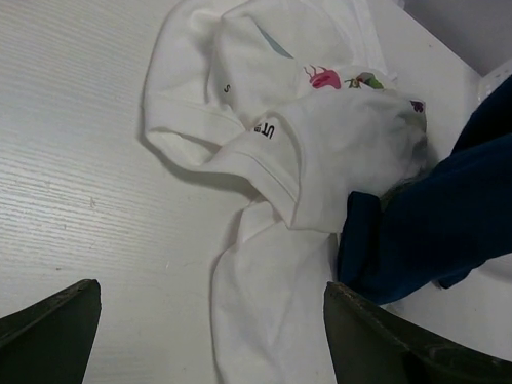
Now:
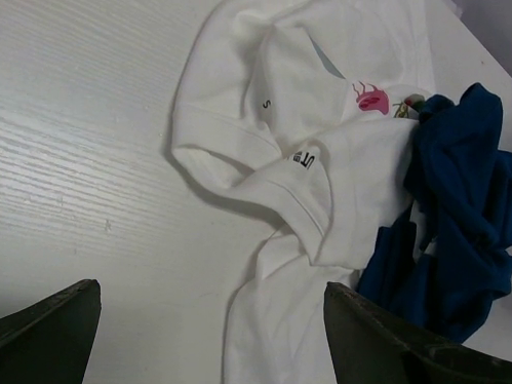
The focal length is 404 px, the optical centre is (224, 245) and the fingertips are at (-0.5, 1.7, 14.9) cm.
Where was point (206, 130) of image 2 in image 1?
[175, 115]
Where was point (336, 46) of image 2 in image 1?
[284, 34]
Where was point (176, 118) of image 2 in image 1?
[147, 106]
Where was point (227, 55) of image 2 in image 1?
[187, 50]
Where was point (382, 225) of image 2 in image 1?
[352, 189]
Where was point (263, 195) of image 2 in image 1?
[232, 165]
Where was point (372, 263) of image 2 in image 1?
[348, 229]
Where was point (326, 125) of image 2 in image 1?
[283, 100]
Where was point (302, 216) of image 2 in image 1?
[272, 183]
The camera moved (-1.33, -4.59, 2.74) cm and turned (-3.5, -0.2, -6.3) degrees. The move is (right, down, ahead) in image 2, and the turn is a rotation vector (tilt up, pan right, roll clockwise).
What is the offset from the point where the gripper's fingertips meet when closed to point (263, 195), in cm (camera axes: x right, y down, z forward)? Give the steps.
Match in image 1: (232, 165)
Lens distortion: small
Corrected for the turn = (232, 165) rotated by (3.5, 0.2, 6.3) degrees = (244, 141)
Parallax in y = 141 - 195 = -54 px
Pixels from centre = 141 - 245 = -104 px
Depth = (focal length * move down - pixels from centre * move ahead) / parallax = (404 * (-4.59) - (-104) * 2.74) / (-54) = (-1854.36 - (-284.96)) / (-54) = -1569.4 / (-54) = 29.1 cm
Right of the camera = (x - centre x) * depth / focal length = (263 - 224) * 29.1 / 404 = 2.8 cm
Down from the camera = (y - centre y) * depth / focal length = (195 - 245) * 29.1 / 404 = -3.6 cm
Offset = (right, down, depth) - fingertips = (2.8, -3.6, 29.1) - (-0.5, 1.7, 14.9) = (3.3, -5.3, 14.2) cm
Between the fingers? no
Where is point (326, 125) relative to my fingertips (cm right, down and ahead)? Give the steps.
Match in image 1: (283, 100)
Lens distortion: small
Corrected for the turn = (283, 100) rotated by (3.5, 0.2, 6.3) degrees = (303, 79)
Parallax in y = 79 - 125 = -46 px
Pixels from centre = 79 - 245 = -166 px
Depth = (focal length * move down - pixels from centre * move ahead) / parallax = (404 * (-4.59) - (-166) * 2.74) / (-46) = (-1854.36 - (-454.84)) / (-46) = -1399.52 / (-46) = 30.4 cm
Right of the camera = (x - centre x) * depth / focal length = (326 - 224) * 30.4 / 404 = 7.7 cm
Down from the camera = (y - centre y) * depth / focal length = (125 - 245) * 30.4 / 404 = -9.0 cm
Offset = (right, down, depth) - fingertips = (7.7, -9.0, 30.4) - (-0.5, 1.7, 14.9) = (8.2, -10.7, 15.5) cm
Between the fingers? no
